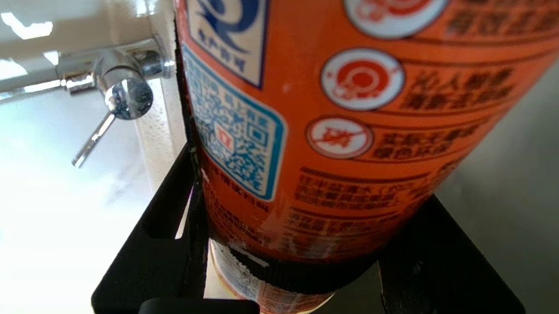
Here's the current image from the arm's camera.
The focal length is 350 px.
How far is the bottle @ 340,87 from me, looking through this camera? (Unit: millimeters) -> 51
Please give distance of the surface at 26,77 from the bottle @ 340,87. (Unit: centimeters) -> 40.2
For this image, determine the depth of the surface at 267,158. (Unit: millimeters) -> 64
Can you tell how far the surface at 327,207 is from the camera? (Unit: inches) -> 2.8
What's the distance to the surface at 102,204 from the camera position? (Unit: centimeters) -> 54.8
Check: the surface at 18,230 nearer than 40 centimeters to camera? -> No
